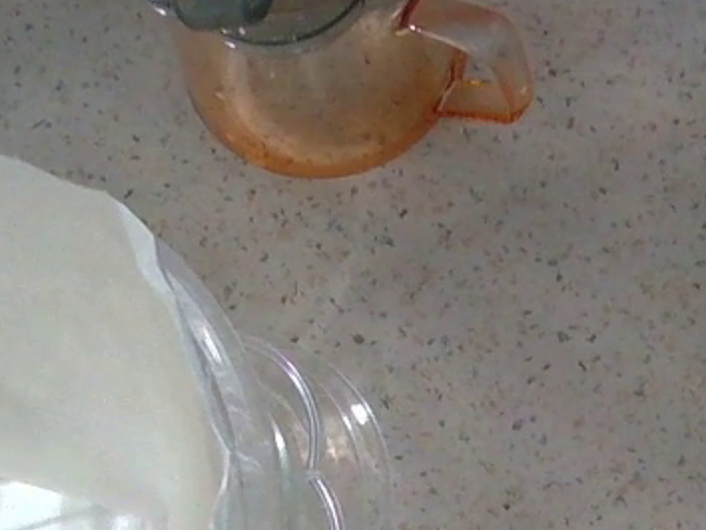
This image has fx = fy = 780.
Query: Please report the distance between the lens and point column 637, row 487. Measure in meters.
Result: 0.250 meters, roughly.
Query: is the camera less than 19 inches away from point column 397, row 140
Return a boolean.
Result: True
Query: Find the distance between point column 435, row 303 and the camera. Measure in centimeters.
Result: Approximately 27.5 centimeters.
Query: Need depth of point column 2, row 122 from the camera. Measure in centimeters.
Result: It's about 31.7 centimeters away.
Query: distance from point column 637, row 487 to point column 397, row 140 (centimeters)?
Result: Close to 14.6 centimeters.
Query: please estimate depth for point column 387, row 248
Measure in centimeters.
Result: 28.3 centimeters or so.
